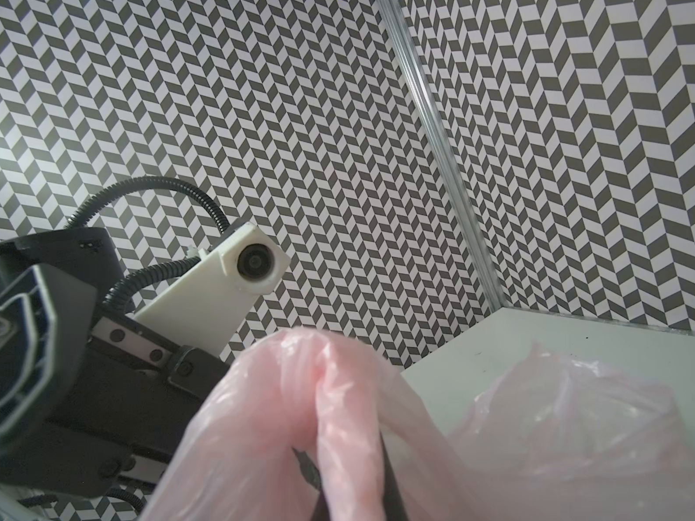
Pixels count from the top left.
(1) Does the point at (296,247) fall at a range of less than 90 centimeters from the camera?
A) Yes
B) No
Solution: A) Yes
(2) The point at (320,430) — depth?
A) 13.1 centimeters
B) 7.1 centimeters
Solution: B) 7.1 centimeters
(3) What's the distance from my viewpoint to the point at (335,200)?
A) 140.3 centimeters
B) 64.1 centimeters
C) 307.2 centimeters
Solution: B) 64.1 centimeters
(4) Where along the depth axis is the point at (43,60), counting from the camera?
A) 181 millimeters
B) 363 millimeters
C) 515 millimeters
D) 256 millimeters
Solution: C) 515 millimeters
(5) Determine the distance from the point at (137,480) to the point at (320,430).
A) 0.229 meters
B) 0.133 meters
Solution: B) 0.133 meters
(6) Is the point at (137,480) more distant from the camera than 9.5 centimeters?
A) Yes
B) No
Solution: A) Yes
